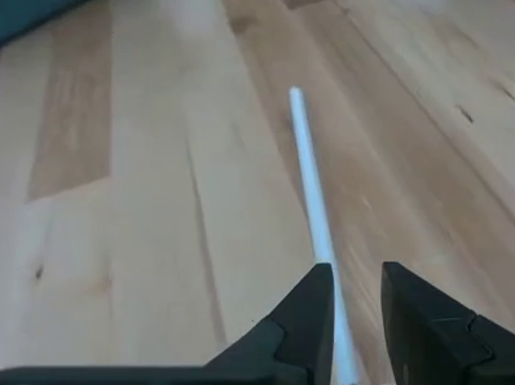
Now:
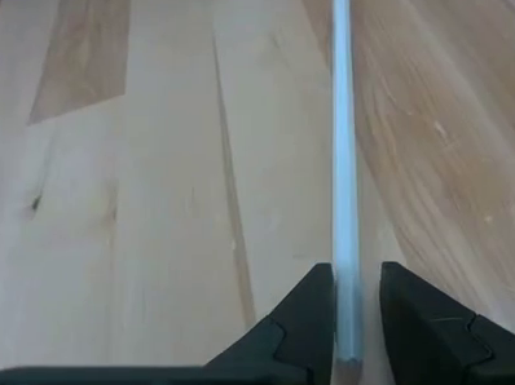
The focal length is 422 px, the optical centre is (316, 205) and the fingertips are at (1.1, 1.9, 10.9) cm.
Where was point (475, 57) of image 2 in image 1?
[392, 145]
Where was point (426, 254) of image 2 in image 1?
[358, 303]
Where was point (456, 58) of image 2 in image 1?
[378, 147]
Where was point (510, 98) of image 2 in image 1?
[416, 178]
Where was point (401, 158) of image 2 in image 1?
[336, 227]
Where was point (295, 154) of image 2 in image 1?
[257, 227]
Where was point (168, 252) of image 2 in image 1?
[157, 311]
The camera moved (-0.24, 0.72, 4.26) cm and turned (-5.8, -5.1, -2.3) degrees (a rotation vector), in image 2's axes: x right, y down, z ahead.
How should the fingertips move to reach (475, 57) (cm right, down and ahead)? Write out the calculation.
In image 1: (392, 145)
Lens distortion: small
With the camera's turn undone = (392, 145) rotated by (5.8, 5.1, 2.3) degrees = (437, 103)
Disparity in y = 103 - 57 = 46 px
Pixels from centre = 103 - 205 = -102 px
Depth = (focal length · move down - pixels from centre · move ahead) / disparity = (422 · 0.72 - (-102) · 4.26) / 46 = (303.84 - (-434.52)) / 46 = 738.36 / 46 = 16.1 cm
Right of the camera = (x - centre x) · depth / focal length = (475 - 316) · 16.1 / 422 = 6.1 cm
Down from the camera = (y - centre y) · depth / focal length = (57 - 205) · 16.1 / 422 = -5.6 cm
Offset = (right, down, depth) - fingertips = (6.1, -5.6, 16.1) - (1.1, 1.9, 10.9) = (5.0, -7.5, 5.2) cm
Is that point where the fingertips would close? no
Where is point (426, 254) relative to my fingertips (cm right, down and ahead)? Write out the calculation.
In image 1: (358, 303)
Lens distortion: small
With the camera's turn undone = (358, 303) rotated by (5.8, 5.1, 2.3) degrees = (392, 262)
Disparity in x = 392 - 426 = -34 px
Pixels from centre = 392 - 316 = 76 px
Depth = (focal length · move right - pixels from centre · move ahead) / disparity = (422 · (-0.24) - 76 · 4.26) / (-34) = (-101.28 - 323.76) / (-34) = -425.04 / (-34) = 12.5 cm
Right of the camera = (x - centre x) · depth / focal length = (426 - 316) · 12.5 / 422 = 3.3 cm
Down from the camera = (y - centre y) · depth / focal length = (254 - 205) · 12.5 / 422 = 1.5 cm
Offset = (right, down, depth) - fingertips = (3.3, 1.5, 12.5) - (1.1, 1.9, 10.9) = (2.2, -0.4, 1.6) cm
Is that point where the fingertips would close? no
